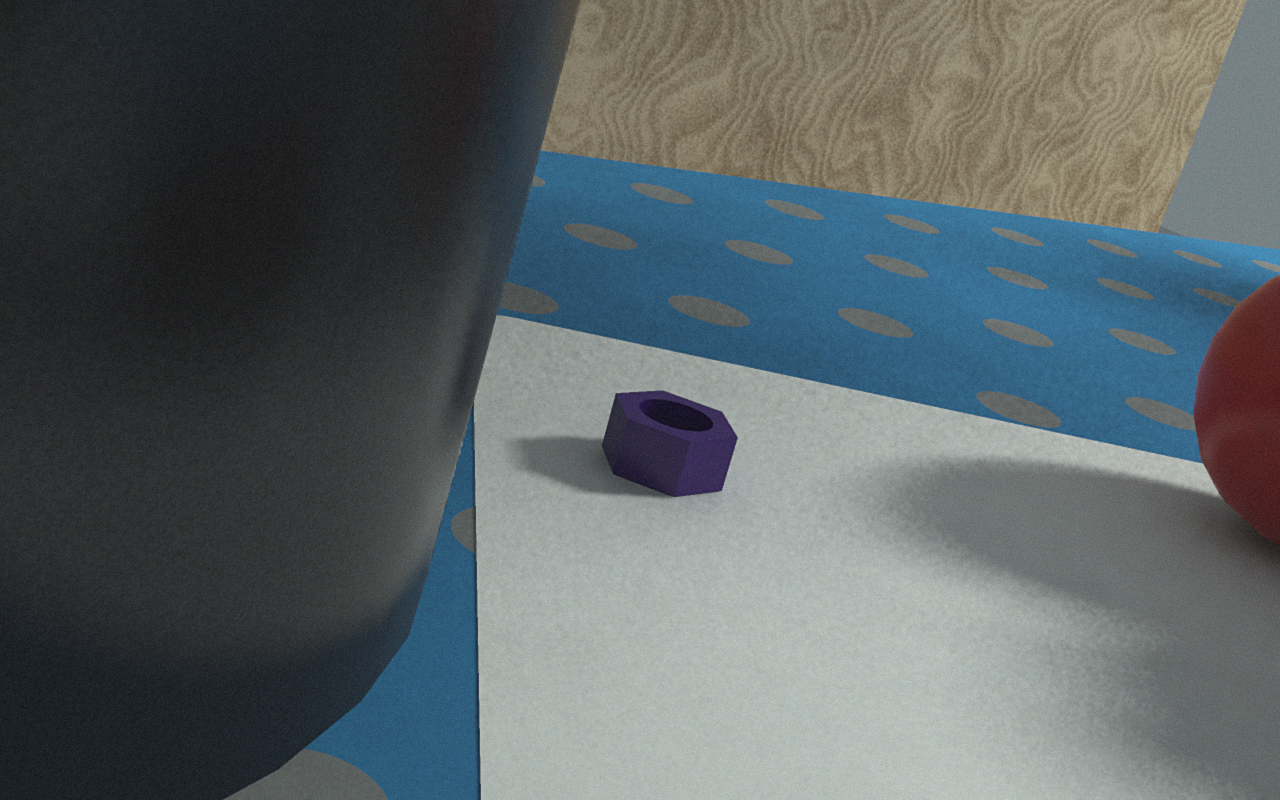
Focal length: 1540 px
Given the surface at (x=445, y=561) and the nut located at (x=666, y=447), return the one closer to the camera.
The surface at (x=445, y=561).
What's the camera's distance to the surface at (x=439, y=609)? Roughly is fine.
20 centimeters.
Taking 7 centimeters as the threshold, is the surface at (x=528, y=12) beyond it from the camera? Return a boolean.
True
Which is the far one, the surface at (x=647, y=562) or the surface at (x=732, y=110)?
The surface at (x=732, y=110).
